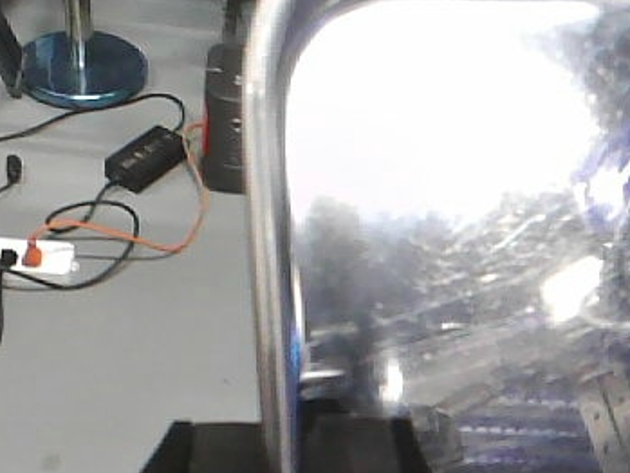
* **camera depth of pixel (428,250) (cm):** 17.8
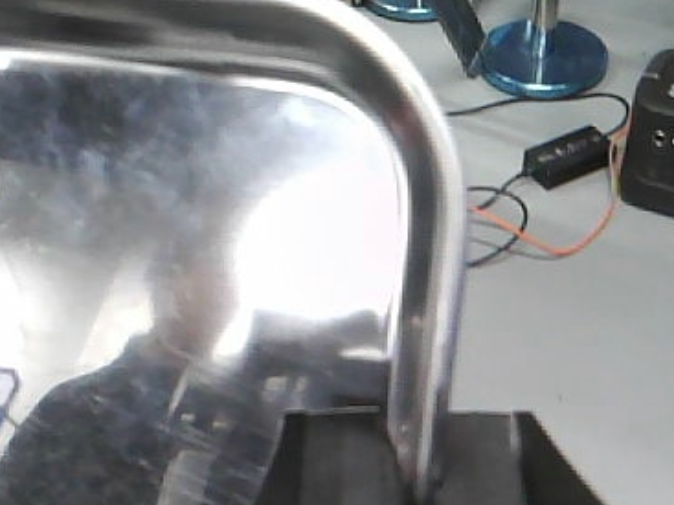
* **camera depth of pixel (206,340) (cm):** 18.0
